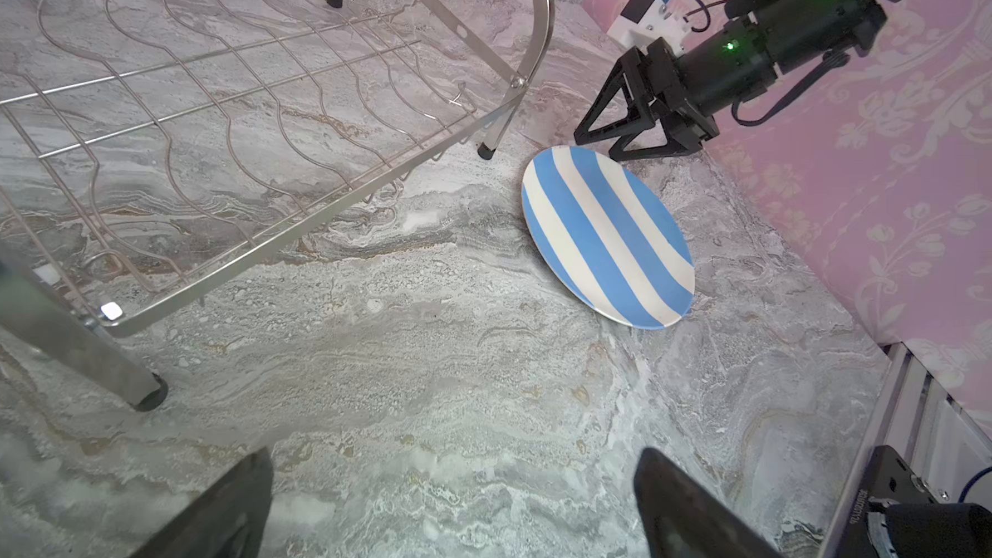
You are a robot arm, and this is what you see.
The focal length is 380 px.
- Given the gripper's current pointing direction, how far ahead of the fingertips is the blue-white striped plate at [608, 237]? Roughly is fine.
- 0.29 m
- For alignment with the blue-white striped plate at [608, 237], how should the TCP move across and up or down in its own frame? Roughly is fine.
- right: 0.16 m, down: 0.07 m
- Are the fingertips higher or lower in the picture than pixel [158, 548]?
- higher
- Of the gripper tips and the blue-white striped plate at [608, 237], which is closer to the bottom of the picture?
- the gripper tips
